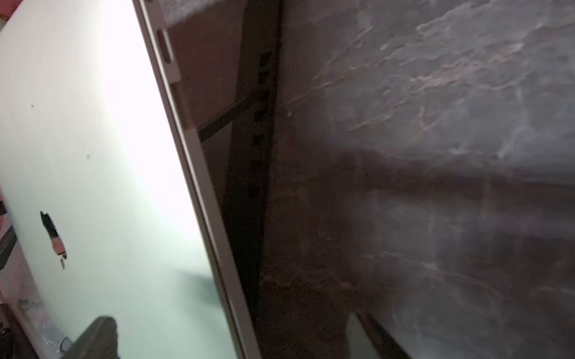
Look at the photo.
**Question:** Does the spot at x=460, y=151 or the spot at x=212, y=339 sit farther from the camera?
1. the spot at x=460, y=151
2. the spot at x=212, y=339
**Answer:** 1.

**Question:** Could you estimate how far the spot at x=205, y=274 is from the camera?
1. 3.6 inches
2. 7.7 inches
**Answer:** 1.

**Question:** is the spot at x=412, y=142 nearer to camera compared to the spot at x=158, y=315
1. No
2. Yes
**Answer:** 1.

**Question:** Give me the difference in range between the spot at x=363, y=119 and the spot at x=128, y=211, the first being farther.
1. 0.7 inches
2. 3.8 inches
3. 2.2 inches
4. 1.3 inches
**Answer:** 3.

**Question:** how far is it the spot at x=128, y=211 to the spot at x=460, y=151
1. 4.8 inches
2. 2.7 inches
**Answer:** 1.

